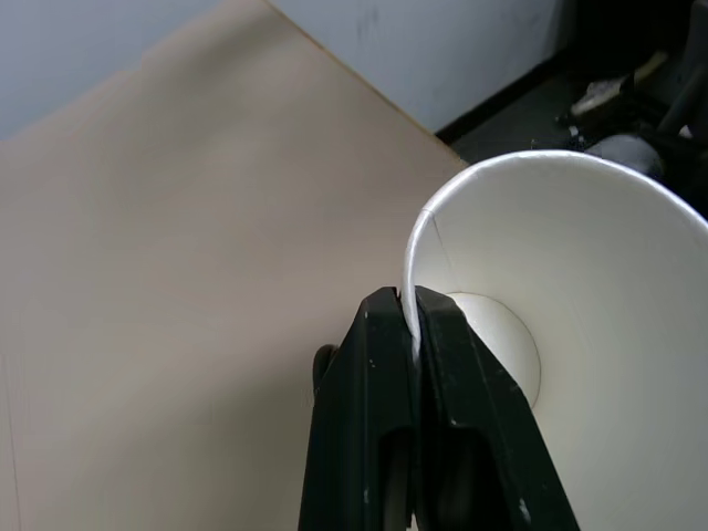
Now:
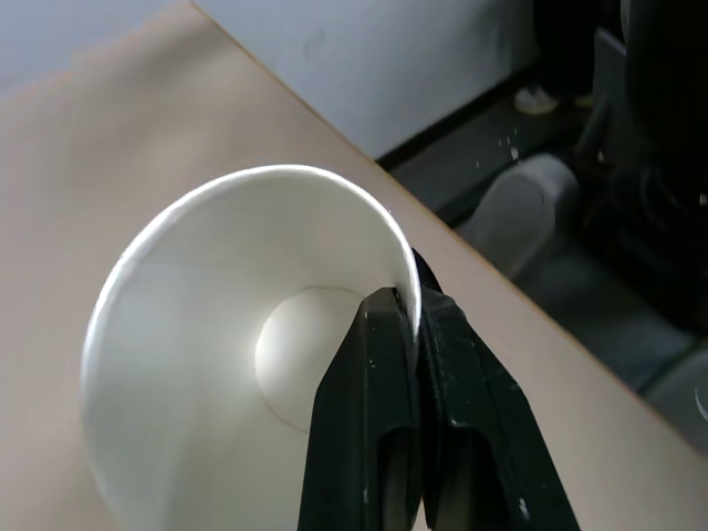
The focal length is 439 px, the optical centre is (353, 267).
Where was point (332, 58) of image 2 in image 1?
[384, 38]
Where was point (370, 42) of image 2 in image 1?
[423, 19]
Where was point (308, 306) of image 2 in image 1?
hidden
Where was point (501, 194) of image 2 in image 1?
hidden
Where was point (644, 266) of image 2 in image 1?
out of view
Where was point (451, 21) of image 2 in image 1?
out of view
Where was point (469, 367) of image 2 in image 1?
on the gripper
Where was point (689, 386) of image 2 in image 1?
out of view
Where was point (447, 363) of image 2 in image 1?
on the gripper
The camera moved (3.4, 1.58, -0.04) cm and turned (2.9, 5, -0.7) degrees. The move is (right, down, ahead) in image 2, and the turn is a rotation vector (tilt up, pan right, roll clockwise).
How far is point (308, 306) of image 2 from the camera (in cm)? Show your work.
Match in image 1: hidden, so can't triangulate
Depth by eye ≈ 14.4 cm
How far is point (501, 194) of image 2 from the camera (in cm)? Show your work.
Match in image 1: hidden, so can't triangulate
Depth by eye ≈ 45.1 cm
